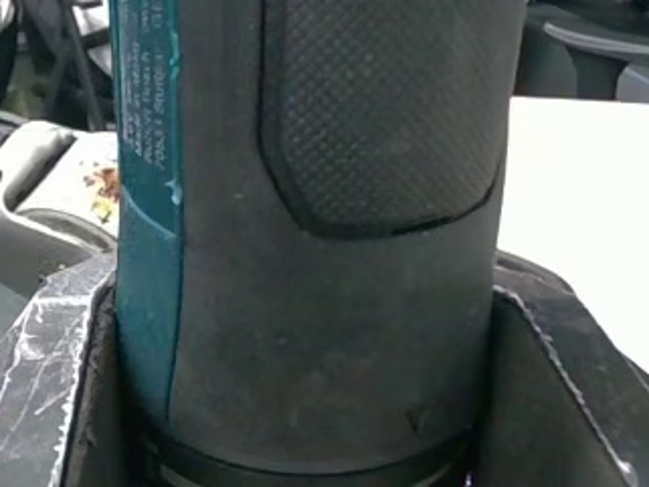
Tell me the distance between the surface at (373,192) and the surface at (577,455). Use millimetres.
27 mm
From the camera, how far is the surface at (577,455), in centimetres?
6.7 cm
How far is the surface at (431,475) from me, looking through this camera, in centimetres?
8.0 cm
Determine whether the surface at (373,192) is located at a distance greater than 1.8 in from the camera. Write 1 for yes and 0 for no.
1
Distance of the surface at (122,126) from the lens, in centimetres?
6.8 cm
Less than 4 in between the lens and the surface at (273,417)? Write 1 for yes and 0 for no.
1
